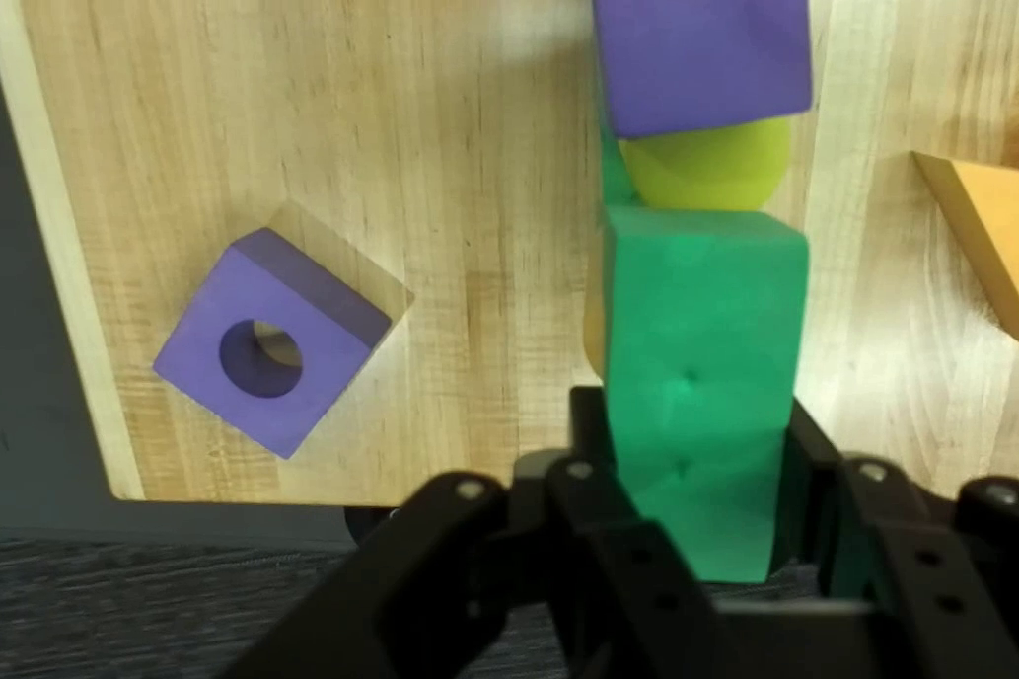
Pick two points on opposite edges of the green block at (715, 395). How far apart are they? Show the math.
Physical span ≈ 3.7 cm
Opposite edges: (606, 390), (791, 399)
Apparent span = √((791 − 606)² + (399 − 390)²) = 185 px
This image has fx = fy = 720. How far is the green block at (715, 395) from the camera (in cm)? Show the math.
Distance = focal length × physical span ÷ apparent span = 720 × 3.7 ÷ 185 = 14.4 cm
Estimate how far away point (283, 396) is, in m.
0.335
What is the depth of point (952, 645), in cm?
7.8
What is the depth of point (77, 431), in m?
1.579
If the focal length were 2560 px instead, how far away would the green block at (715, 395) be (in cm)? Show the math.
Distance = focal length × physical span ÷ apparent span = 2560 × 3.7 ÷ 185 = 51.2 cm
